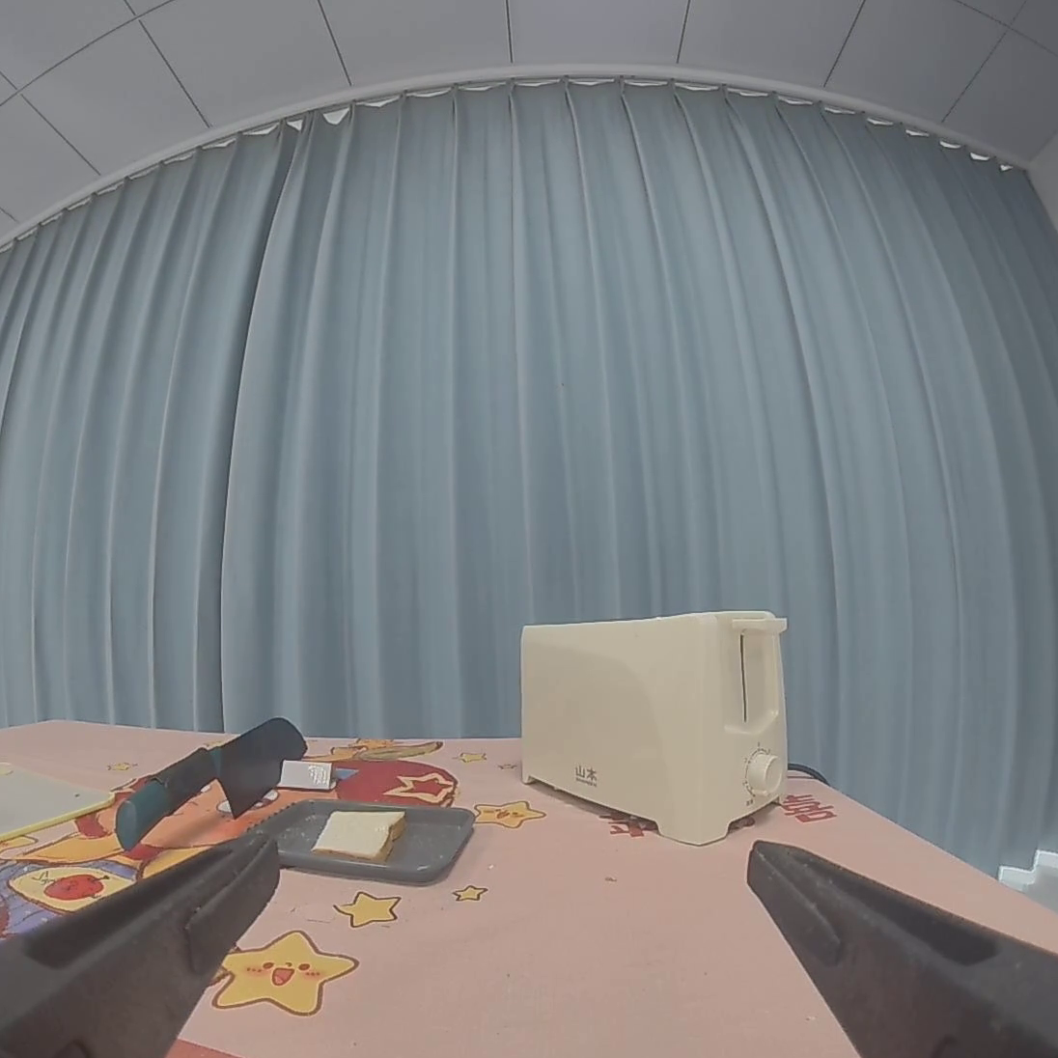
the cream toaster depth estimate - 343 mm
the cream toaster - width - 150 mm
